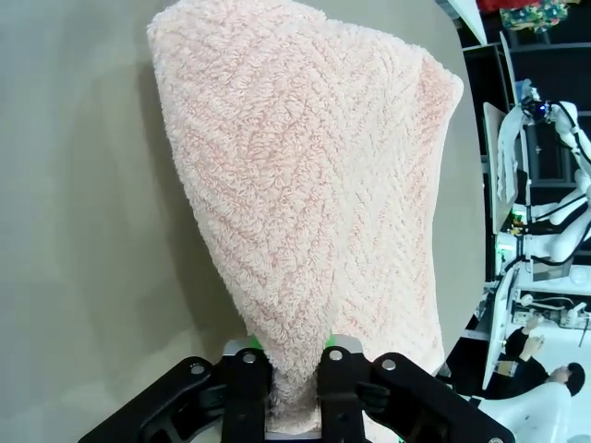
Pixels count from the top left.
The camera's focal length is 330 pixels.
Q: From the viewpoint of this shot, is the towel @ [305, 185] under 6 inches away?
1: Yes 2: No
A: 1
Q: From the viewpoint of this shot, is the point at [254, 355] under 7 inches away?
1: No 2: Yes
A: 2
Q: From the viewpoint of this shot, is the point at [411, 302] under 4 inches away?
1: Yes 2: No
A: 2
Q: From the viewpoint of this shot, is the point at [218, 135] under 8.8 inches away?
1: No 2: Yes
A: 2
